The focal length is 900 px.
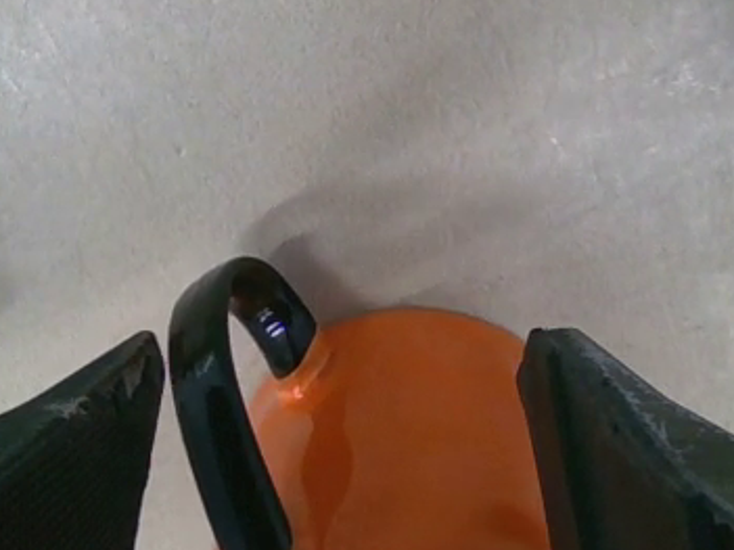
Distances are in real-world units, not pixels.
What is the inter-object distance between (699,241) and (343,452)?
0.093 m

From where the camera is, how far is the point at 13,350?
0.734 ft

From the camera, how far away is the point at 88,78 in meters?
0.192

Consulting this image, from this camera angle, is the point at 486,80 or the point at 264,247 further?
the point at 264,247

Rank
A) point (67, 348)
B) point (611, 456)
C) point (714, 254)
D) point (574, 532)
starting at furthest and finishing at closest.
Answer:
1. point (67, 348)
2. point (714, 254)
3. point (574, 532)
4. point (611, 456)

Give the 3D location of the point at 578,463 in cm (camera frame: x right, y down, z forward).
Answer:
(3.1, 2.7, 13.1)

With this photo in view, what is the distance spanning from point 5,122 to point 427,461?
116 mm

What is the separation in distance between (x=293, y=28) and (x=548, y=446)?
9.9 centimetres

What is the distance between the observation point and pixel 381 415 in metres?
0.180

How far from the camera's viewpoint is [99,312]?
0.217 metres

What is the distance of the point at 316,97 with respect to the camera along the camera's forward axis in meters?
0.191

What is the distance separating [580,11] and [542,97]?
19mm

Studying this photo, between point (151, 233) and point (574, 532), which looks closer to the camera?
point (574, 532)

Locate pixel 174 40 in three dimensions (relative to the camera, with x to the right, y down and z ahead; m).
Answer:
(-0.040, -0.049, 0.187)

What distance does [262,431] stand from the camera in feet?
0.637

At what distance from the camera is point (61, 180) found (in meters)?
0.203

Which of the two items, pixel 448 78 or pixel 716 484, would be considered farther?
pixel 448 78

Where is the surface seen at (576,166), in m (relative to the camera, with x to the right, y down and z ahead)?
(0.046, -0.024, 0.194)

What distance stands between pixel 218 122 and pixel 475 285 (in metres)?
0.069

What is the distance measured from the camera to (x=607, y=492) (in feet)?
0.372

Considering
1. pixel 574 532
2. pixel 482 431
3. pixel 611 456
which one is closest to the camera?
pixel 611 456

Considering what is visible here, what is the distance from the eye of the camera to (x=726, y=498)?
0.082 meters

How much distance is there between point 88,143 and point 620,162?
0.117 metres
